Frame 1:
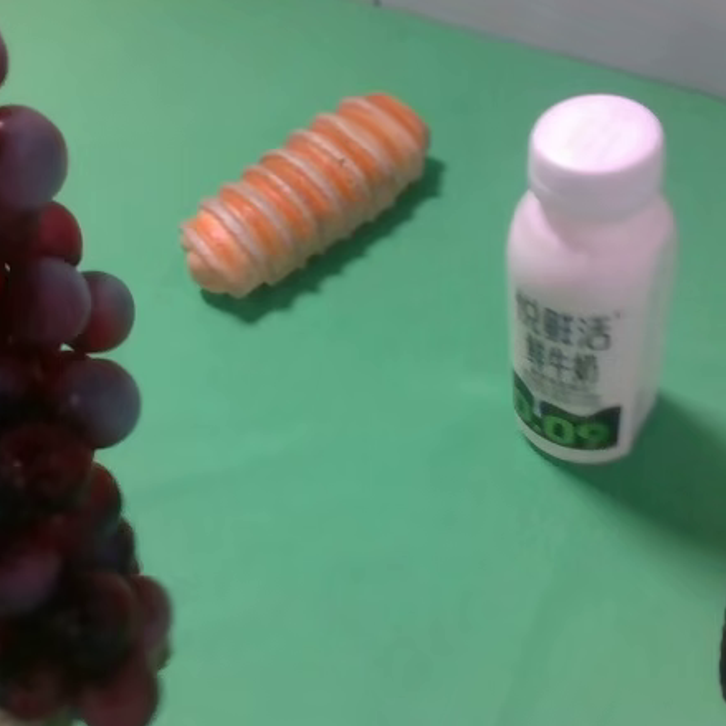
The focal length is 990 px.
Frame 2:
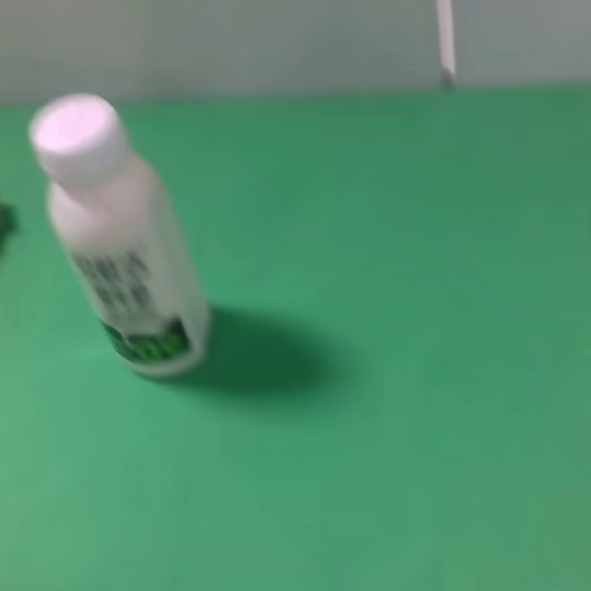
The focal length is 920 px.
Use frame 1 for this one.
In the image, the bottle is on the right.
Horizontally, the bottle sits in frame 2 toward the left.
